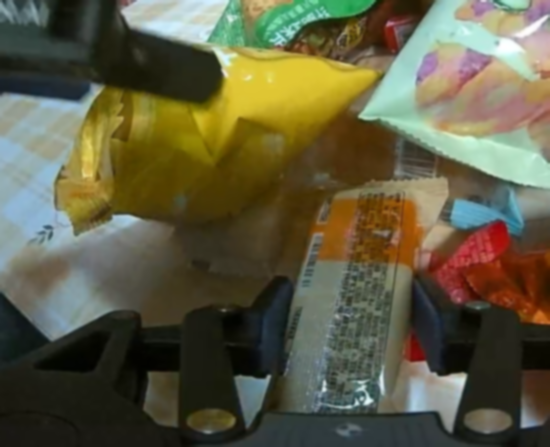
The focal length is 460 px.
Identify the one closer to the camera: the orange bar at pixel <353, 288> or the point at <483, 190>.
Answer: orange bar at pixel <353, 288>
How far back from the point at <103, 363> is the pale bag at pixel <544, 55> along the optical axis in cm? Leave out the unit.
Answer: 4.0
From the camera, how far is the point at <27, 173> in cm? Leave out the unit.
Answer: 31.7
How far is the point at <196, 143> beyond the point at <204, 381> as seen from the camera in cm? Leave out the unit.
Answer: 8.9
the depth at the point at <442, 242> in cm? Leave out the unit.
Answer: 17.9
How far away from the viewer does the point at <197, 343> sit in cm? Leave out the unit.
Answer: 8.3
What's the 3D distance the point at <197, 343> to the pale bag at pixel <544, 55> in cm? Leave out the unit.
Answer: 12.1
